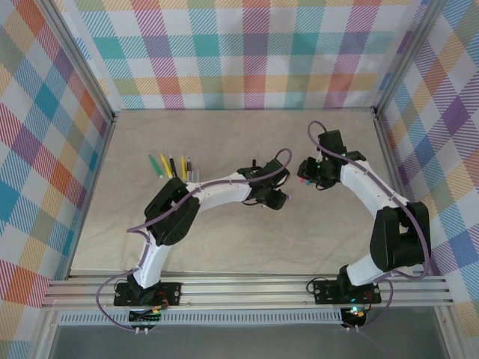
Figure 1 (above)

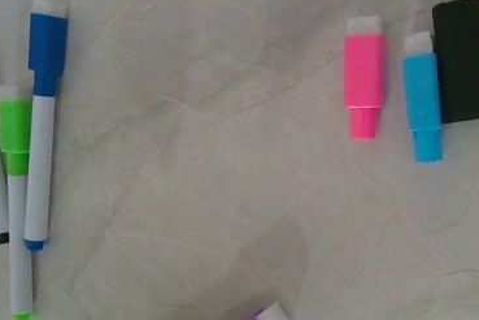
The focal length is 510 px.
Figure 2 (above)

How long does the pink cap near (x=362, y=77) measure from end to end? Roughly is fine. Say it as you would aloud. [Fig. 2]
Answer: four centimetres
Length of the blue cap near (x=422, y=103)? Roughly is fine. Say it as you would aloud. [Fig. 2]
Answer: four centimetres
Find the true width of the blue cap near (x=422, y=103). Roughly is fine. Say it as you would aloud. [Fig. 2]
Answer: one centimetre
